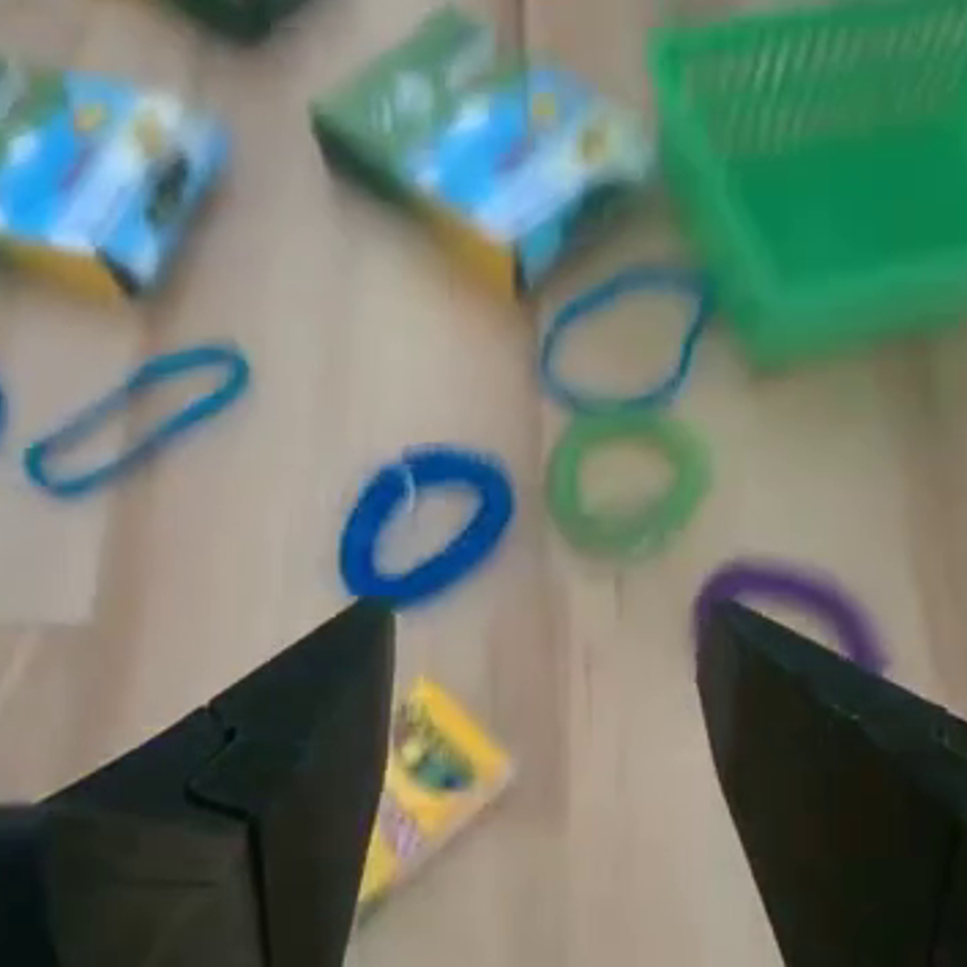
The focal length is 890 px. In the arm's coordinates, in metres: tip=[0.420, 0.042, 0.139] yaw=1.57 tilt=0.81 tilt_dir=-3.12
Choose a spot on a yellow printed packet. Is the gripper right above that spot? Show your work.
Yellow printed packet: pixel (449, 771)
Spot straight below the gripper: (532, 785)
Error right in the picture ~ -0.022 m
Error up in the picture ~ 0.002 m
Picture right, in the arm's axes = (cos(yaw), sin(yaw)) = (cos(1.57), sin(1.57)) = (0.001, 1.000)
Picture up, in the arm's axes = (-sin(yaw), cos(yaw)) = (-1.000, 0.001)
Move = error right * picture right + error up * picture up = -0.022 * (0.001, 1.000) + 0.002 * (-1.000, 0.001) = (-0.002, -0.022) m
Goal = tip + move = (0.420, 0.042) + (-0.002, -0.022) = (0.418, 0.020) m
Length of the move = sqrt((-0.002)**2 + (-0.022)**2) = 0.022 m
Lined up (within 0.02 m)? 0.022 >= 0.02, so no
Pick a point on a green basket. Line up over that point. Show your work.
Green basket: pixel (930, 148)
Spot straight below the gripper: (532, 785)
Error right in the picture ~ 0.160 m
Error up in the picture ~ 0.236 m
Picture right, in the arm's axes = (cos(yaw), sin(yaw)) = (cos(1.57), sin(1.57)) = (0.001, 1.000)
Picture up, in the arm's axes = (-sin(yaw), cos(yaw)) = (-1.000, 0.001)
Move = error right * picture right + error up * picture up = 0.160 * (0.001, 1.000) + 0.236 * (-1.000, 0.001) = (-0.236, 0.160) m
Goal = tip + move = (0.420, 0.042) + (-0.236, 0.160) = (0.184, 0.202) m
Length of the move = sqrt((-0.236)**2 + 0.160**2) = 0.285 m
Lined up before the move (within 0.02 m)? 0.285 >= 0.02, so no
